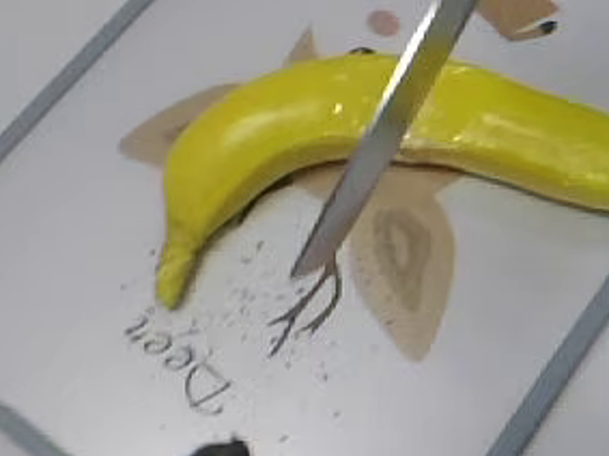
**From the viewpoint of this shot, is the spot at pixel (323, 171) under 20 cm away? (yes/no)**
No

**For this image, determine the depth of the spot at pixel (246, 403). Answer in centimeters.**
36.3 cm

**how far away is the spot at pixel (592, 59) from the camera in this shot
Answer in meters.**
0.390 m

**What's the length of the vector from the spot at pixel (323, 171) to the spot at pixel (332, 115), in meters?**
0.033 m

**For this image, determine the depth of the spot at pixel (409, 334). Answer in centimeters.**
36.3 cm

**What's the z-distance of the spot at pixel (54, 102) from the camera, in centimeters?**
41.4 cm

